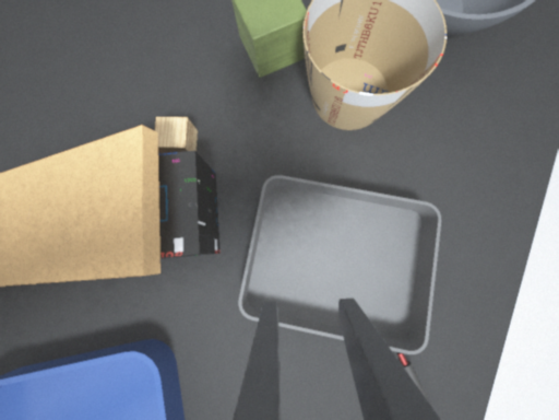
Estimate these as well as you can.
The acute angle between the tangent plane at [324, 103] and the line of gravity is 10 degrees.
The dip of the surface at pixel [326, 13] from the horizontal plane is 81 degrees.
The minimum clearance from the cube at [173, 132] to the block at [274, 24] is 8.7 centimetres.
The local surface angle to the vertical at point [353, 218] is 90 degrees.
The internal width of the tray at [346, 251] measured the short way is 11.9 centimetres.
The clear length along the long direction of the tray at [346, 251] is 15.0 centimetres.
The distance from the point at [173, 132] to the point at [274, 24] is 13.2 centimetres.
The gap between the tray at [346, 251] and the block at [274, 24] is 11.8 centimetres.
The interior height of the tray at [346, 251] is 2.9 centimetres.
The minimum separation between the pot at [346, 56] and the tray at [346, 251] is 6.1 centimetres.
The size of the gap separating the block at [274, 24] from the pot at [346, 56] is 1.4 centimetres.
